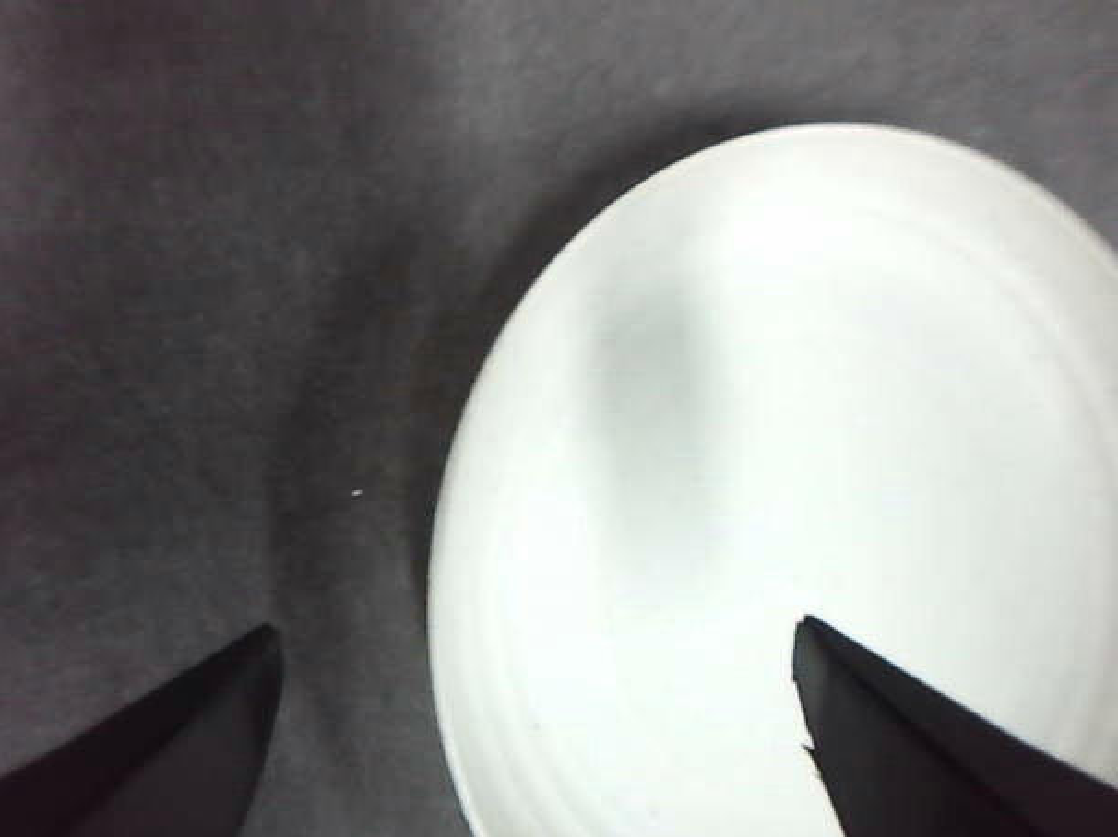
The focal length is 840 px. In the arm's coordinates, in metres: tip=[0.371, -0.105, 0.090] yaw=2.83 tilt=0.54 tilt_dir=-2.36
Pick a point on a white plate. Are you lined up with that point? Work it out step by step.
White plate: at (812, 377)
Spot straight below the gripper: (479, 615)
Offset right in the picture ≈ 0.087 m
Offset up in the picture ≈ 0.055 m
Picture right, in the arm's axes = (cos(yaw), sin(yaw)) = (cos(2.83), sin(2.83)) = (-0.952, 0.307)
Picture up, in the arm's axes = (-sin(yaw), cos(yaw)) = (-0.307, -0.952)
Move = offset right × picture right + offset up × picture up = 0.087 × (-0.952, 0.307) + 0.055 × (-0.307, -0.952) = (-0.100, -0.026) m
New position = tip + move = (0.371, -0.105) + (-0.100, -0.026) = (0.271, -0.131) m
Distance to move = √((-0.100)² + (-0.026)²) = 0.103 m
Lined up (within 0.02 m)? 0.103 ≥ 0.02, so no
